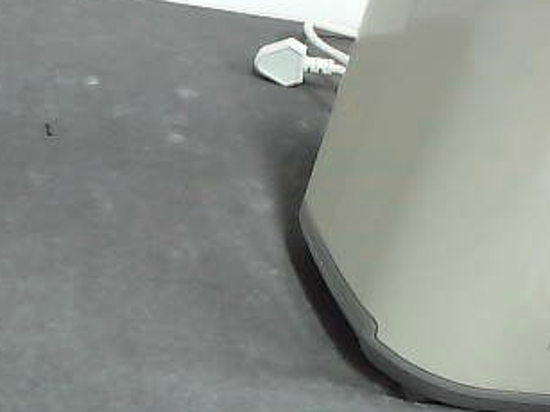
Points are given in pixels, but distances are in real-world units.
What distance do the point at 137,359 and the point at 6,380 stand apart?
5.3 centimetres

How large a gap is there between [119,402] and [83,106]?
26.0cm

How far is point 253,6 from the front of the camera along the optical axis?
2.492 ft

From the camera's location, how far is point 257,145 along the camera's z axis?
51.8cm

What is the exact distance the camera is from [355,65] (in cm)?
36.4

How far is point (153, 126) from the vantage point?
50.4 centimetres

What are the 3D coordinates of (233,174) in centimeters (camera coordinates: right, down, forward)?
(-2.4, -1.8, 47.5)

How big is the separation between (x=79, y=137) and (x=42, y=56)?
122 mm

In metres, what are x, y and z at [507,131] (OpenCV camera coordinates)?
(0.074, -0.024, 0.276)

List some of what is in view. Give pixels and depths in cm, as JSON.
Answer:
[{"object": "toaster", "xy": [536, 160], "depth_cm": 27.4}]

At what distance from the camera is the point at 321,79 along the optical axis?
634 mm

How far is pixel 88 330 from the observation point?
32.2cm

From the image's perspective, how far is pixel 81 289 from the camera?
0.34m

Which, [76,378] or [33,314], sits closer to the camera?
[76,378]

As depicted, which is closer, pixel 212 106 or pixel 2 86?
pixel 2 86

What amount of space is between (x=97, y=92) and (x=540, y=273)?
327 mm

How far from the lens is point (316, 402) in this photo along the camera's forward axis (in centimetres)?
32.3

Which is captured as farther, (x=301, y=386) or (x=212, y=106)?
(x=212, y=106)
